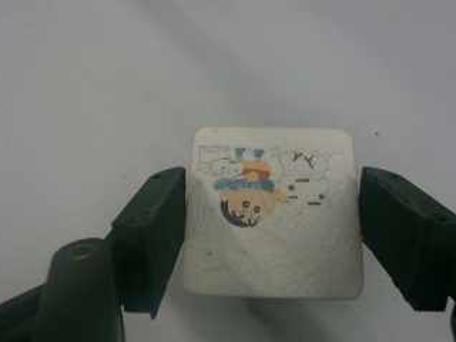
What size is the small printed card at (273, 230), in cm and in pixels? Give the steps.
Real size ≈ 4.8 cm
Edge pixels: (273, 128), (273, 297)
Apparent size = 297 - 128 = 169 px
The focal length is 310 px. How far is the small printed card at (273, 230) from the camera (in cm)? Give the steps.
Depth = focal length · real size / apparent size = 310 · 4.8 / 169 = 8.8 cm
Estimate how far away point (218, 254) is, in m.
0.085
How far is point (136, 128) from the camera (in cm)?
15.0
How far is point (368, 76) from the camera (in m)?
0.170
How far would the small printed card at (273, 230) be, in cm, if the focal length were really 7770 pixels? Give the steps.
Depth = focal length · real size / apparent size = 7770 · 4.8 / 169 = 220.7 cm
